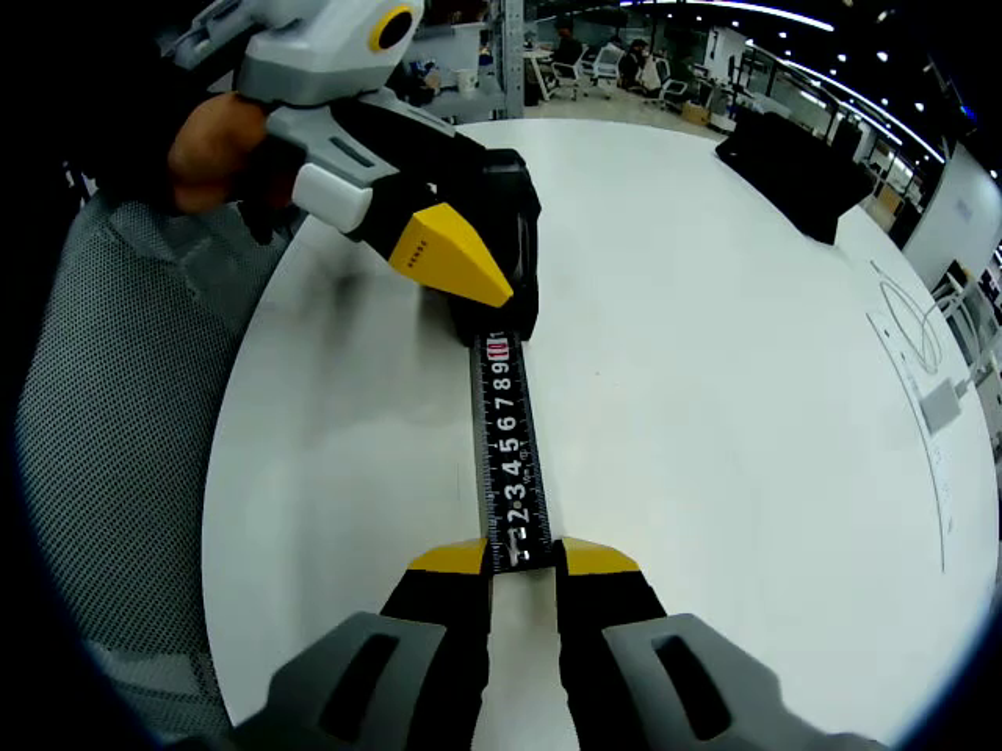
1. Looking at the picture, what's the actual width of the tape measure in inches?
Around 0.9 inches, I'd say.
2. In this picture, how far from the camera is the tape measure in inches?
It's roughly 4.7 inches from the lens.
